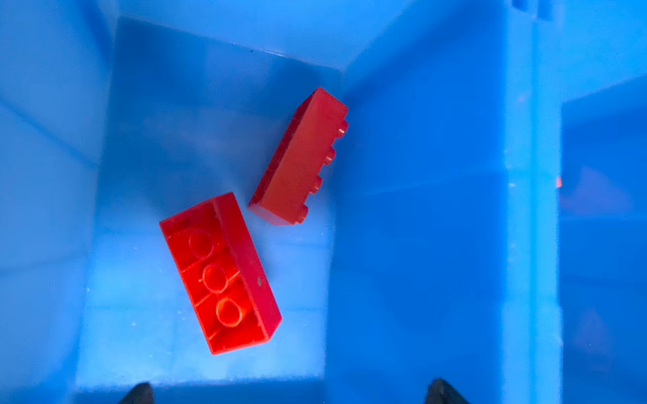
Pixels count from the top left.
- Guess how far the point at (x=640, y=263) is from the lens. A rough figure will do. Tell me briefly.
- Depth: 20 cm.
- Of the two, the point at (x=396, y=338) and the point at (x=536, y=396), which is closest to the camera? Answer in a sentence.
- It's the point at (x=536, y=396).
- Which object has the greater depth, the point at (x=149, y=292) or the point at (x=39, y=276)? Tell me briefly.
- Farther: the point at (x=149, y=292)
